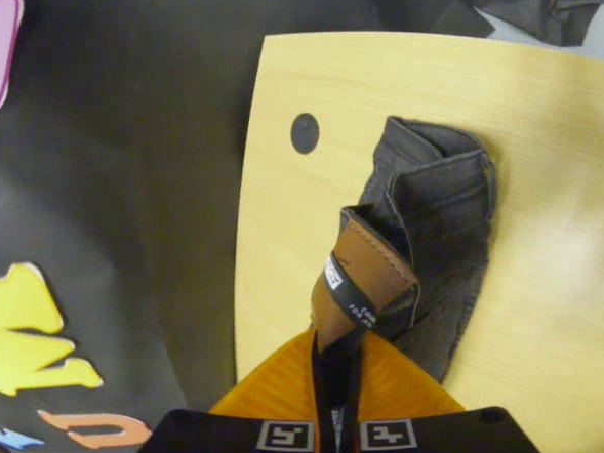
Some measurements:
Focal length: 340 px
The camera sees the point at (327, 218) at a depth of 392 mm.
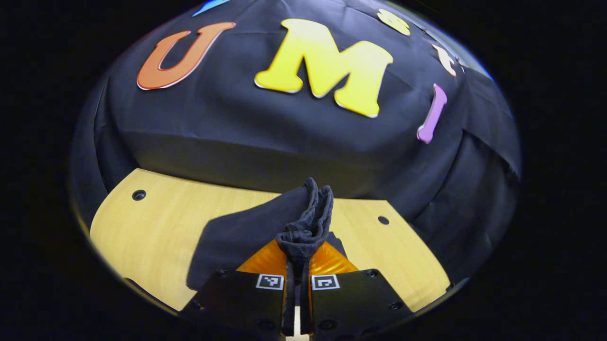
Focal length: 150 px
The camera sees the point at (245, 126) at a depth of 335 mm.
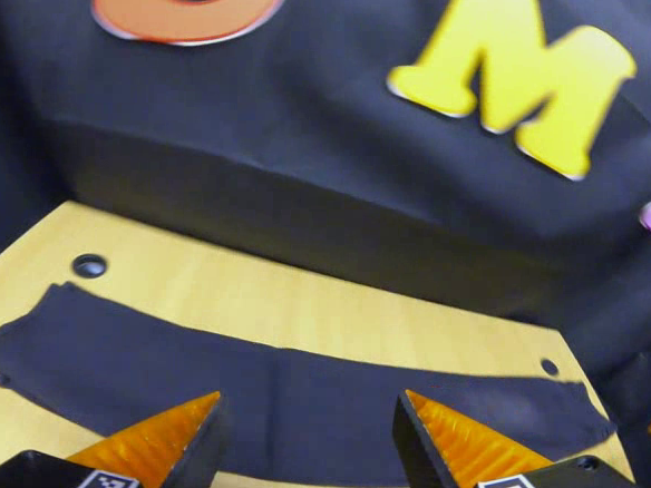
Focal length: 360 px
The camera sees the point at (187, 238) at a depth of 591 mm.
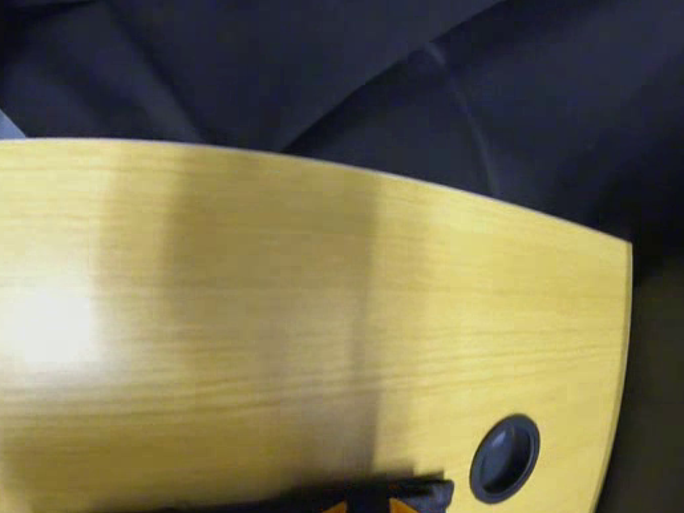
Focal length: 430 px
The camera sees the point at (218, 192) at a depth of 135 mm.
